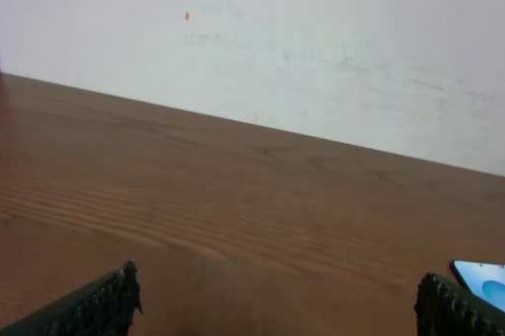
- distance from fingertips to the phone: 14.3 in
